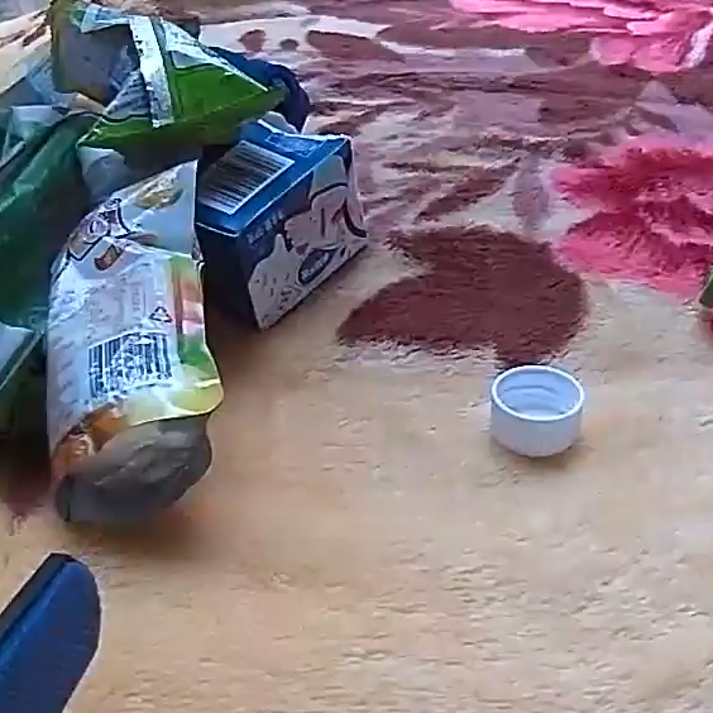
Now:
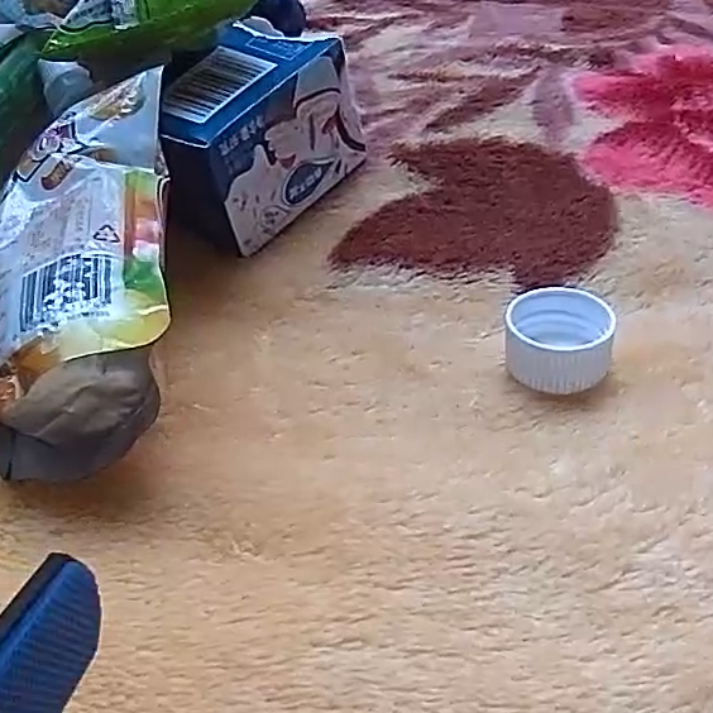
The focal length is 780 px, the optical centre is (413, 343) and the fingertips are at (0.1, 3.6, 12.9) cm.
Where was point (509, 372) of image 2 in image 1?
[494, 438]
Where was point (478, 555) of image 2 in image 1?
[472, 587]
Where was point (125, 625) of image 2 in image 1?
[186, 641]
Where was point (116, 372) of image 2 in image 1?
[174, 433]
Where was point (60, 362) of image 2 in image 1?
[130, 425]
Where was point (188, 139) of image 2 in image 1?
[220, 228]
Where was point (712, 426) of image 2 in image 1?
[663, 485]
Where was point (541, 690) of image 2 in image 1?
[526, 690]
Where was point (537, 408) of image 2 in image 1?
[518, 469]
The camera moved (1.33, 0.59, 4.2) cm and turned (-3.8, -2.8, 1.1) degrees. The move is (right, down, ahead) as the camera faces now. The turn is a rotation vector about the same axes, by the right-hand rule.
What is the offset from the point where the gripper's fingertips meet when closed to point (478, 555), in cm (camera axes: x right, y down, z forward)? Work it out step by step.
Match in image 1: (472, 587)
Lens distortion: small
With the camera's turn undone = (472, 587) rotated by (3.8, 2.8, -1.1) degrees = (513, 531)
Disparity in x = 513 - 478 = 35 px
Pixels from centre = 513 - 413 = 100 px
Depth = (focal length * move right - pixels from centre * move ahead) / disparity = (780 * 1.33 - 100 * 4.2) / 35 = (1037.4 - 420) / 35 = 617.4 / 35 = 17.6 cm
Right of the camera = (x - centre x) * depth / focal length = (478 - 413) * 17.6 / 780 = 1.5 cm
Down from the camera = (y - centre y) * depth / focal length = (555 - 343) * 17.6 / 780 = 4.8 cm
Offset = (right, down, depth) - fingertips = (1.5, 4.8, 17.6) - (0.1, 3.6, 12.9) = (1.4, 1.2, 4.7) cm
Would the fingertips close on that exact spot? no
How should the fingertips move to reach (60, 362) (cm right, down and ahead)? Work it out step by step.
Match in image 1: (130, 425)
Lens distortion: too large to triangulate
Depth by eye: about 16.3 cm
Right of the camera: about -8.0 cm
Down from the camera: about 0.4 cm
Offset = (right, down, depth) - fingertips = (-8.0, 0.4, 16.3) - (0.1, 3.6, 12.9) = (-8.1, -3.2, 3.4) cm
Would the fingertips close on that exact spot? no
